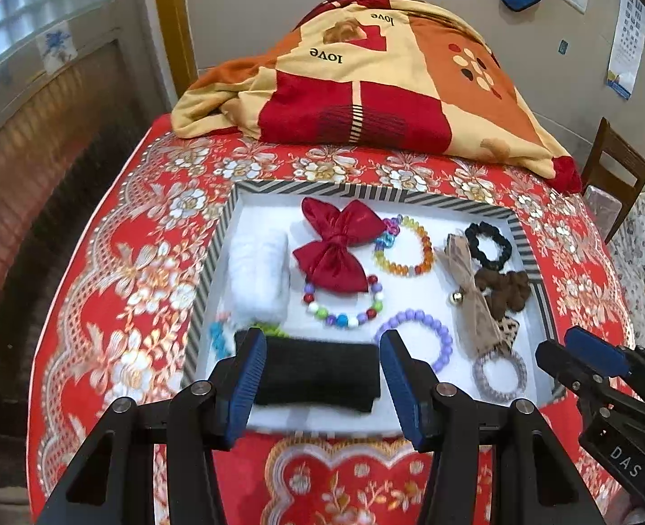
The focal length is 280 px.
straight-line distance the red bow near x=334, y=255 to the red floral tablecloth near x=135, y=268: 21.5 cm
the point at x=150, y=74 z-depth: 45.7 cm
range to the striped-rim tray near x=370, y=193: 28.3 cm
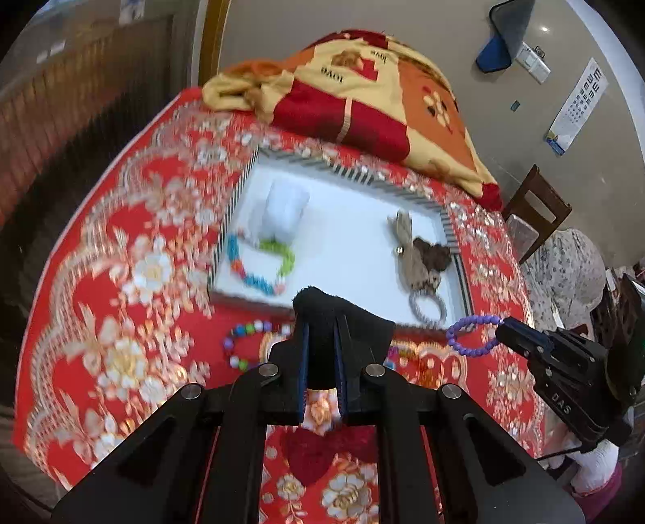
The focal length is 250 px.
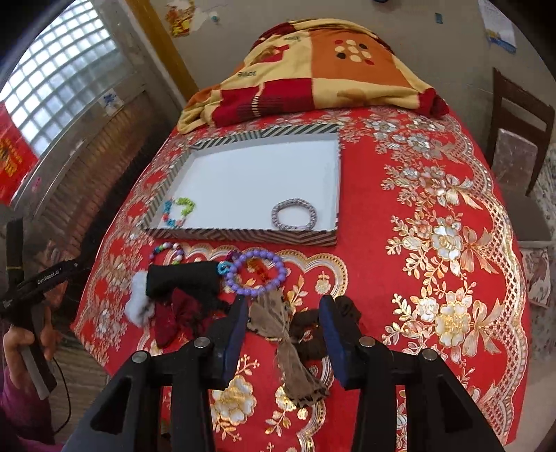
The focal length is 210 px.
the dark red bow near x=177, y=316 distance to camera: 24.1 cm
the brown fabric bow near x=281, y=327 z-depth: 20.3 cm
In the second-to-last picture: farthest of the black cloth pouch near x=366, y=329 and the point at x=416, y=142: The point at x=416, y=142
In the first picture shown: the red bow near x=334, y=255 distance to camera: 24.2 cm
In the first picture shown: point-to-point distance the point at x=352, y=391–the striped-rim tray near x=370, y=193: 19.5 cm
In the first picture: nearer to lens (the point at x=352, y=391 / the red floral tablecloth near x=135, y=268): The point at x=352, y=391
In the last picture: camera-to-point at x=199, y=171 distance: 41.2 cm
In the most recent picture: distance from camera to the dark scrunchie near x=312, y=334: 21.1 cm
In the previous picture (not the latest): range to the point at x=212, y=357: 20.9 cm
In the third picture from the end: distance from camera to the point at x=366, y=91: 35.9 cm
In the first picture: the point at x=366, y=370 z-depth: 19.1 cm
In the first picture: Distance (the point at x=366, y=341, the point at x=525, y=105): 62.3 cm
